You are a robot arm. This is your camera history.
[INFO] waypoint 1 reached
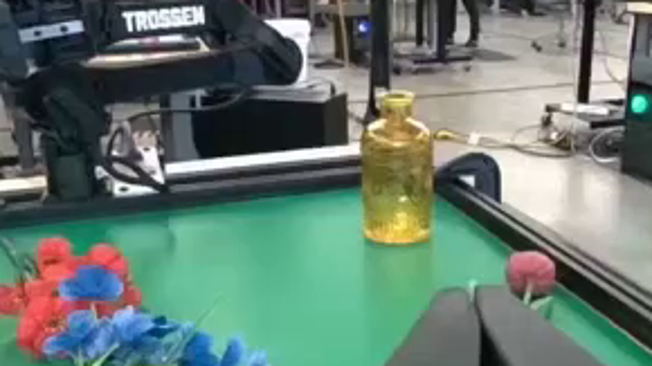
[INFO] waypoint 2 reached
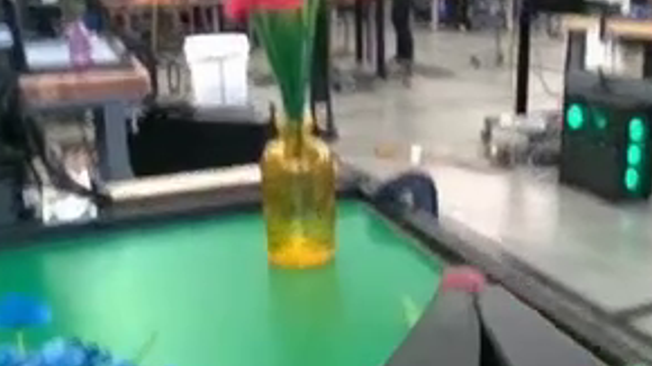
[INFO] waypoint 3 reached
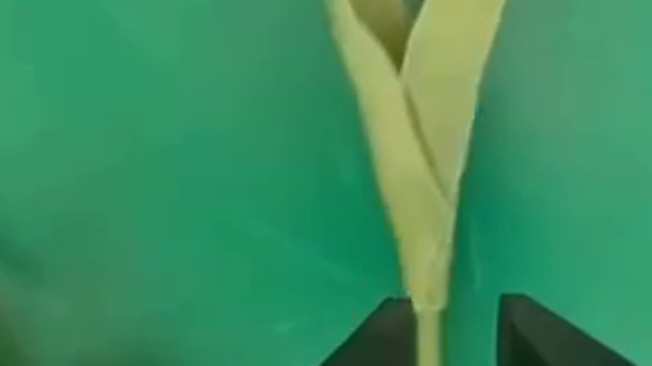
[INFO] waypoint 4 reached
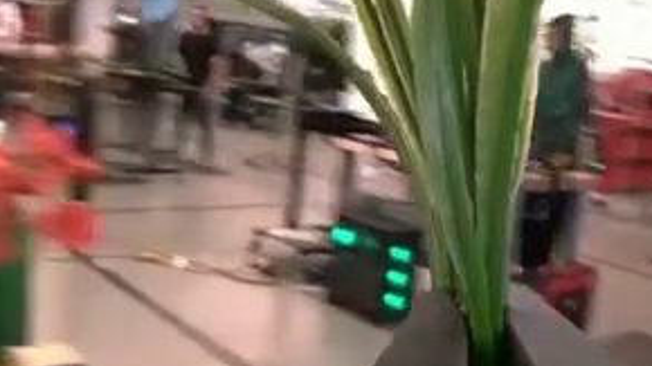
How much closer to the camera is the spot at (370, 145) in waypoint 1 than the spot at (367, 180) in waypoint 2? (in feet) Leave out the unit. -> 0.6
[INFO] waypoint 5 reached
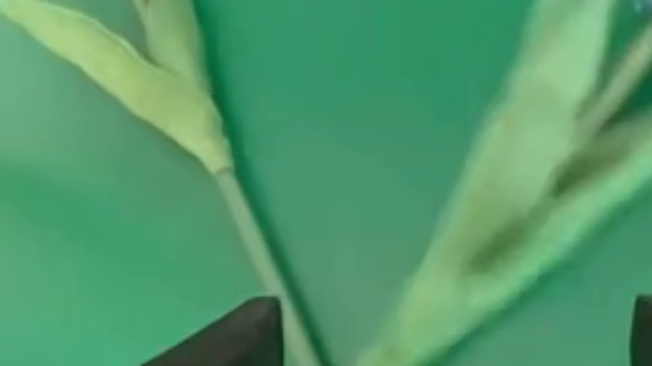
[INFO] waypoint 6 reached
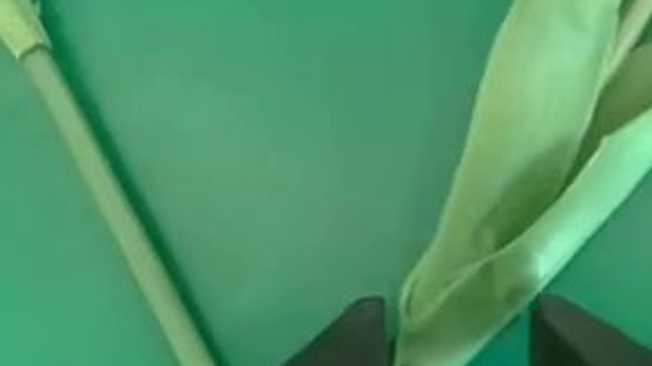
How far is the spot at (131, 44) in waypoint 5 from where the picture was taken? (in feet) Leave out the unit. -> 0.8
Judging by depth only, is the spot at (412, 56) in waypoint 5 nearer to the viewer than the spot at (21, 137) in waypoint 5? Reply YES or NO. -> YES
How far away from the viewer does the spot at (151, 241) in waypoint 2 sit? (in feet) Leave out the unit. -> 2.4
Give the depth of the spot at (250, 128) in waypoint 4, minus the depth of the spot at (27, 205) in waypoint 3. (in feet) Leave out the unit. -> 18.9
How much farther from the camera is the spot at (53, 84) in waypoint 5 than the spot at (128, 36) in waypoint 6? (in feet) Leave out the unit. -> 0.4
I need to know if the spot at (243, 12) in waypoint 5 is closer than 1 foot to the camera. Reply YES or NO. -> YES
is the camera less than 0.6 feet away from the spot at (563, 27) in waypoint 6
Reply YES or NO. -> YES
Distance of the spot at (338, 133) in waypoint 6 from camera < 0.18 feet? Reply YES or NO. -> NO
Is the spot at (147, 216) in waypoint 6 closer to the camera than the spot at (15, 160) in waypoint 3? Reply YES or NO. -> YES
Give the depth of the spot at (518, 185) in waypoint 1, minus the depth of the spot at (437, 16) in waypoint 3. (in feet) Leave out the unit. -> 11.1
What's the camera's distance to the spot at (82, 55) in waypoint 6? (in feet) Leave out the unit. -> 0.5
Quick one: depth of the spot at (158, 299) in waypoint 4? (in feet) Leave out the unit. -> 12.2
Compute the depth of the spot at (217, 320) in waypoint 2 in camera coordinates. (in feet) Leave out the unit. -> 1.8
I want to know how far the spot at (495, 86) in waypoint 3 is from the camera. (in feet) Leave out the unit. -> 0.5
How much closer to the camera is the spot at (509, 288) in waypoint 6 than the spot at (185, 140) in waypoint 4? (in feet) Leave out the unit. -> 18.6
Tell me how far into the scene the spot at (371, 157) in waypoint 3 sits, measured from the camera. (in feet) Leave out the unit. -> 0.5
